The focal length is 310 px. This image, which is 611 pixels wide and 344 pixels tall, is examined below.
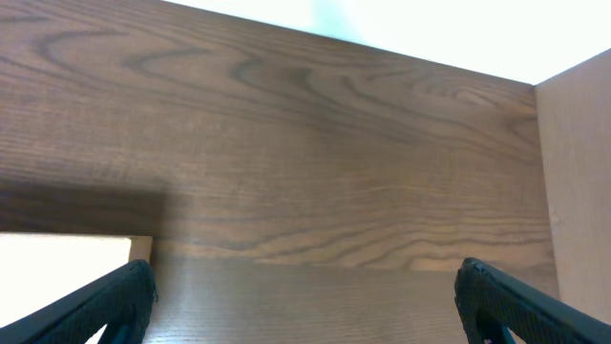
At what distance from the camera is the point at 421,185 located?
48.2 centimetres

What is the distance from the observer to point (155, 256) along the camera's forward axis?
371 mm

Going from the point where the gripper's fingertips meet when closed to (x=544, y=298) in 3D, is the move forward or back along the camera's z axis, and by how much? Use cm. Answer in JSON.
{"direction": "back", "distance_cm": 2.7}

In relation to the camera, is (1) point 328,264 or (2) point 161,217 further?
(1) point 328,264

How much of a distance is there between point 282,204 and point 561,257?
0.473 meters

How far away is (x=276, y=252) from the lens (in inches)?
16.00

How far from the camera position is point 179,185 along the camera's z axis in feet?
1.294

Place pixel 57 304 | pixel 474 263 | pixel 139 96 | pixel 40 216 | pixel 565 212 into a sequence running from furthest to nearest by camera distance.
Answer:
pixel 565 212 → pixel 139 96 → pixel 40 216 → pixel 474 263 → pixel 57 304

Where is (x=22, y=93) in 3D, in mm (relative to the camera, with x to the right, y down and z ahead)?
(-340, -94, 372)

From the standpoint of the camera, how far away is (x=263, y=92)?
450 millimetres

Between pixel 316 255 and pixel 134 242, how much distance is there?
0.224 m

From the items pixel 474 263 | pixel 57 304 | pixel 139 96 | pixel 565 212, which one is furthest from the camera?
pixel 565 212

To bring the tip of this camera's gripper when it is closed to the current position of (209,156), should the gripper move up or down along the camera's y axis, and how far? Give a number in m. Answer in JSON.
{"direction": "up", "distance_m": 0.054}

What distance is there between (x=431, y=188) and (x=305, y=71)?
0.882 feet

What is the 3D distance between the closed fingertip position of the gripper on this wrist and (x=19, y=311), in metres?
0.286

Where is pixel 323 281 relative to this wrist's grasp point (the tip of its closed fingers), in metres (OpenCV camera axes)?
(0.028, 0.113, 0.318)

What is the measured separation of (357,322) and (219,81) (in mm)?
381

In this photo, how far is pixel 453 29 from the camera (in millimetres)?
463

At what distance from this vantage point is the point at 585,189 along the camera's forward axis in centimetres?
48.6

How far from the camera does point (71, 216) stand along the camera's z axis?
35.8 cm

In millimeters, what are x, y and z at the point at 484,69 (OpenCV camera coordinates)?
(329, -183, 556)

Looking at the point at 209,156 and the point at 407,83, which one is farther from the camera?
the point at 407,83

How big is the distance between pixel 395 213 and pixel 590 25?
385 mm

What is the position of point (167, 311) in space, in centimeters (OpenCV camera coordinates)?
(-15.9, 16.6, 36.1)

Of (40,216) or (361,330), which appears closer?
(40,216)

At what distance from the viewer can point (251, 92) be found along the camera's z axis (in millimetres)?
445

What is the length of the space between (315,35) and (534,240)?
0.494 meters
